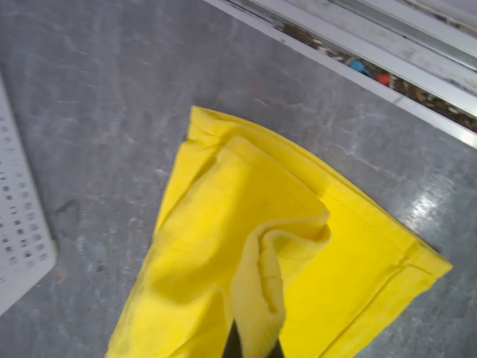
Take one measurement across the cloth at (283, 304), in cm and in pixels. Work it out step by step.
Real size ≈ 20.3 cm
Opposite edges: (147, 255), (374, 337)
Apparent size = √((374 - 147)² + (337 - 255)²) = 241 px
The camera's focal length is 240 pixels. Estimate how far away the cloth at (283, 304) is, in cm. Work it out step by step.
Depth = focal length × real size / apparent size = 240 × 20.3 / 241 = 20.2 cm
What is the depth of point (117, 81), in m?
0.217
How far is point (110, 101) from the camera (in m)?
0.223
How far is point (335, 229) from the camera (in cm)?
18.3
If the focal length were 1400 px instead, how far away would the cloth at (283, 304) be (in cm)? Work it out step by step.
Depth = focal length × real size / apparent size = 1400 × 20.3 / 241 = 117.9 cm
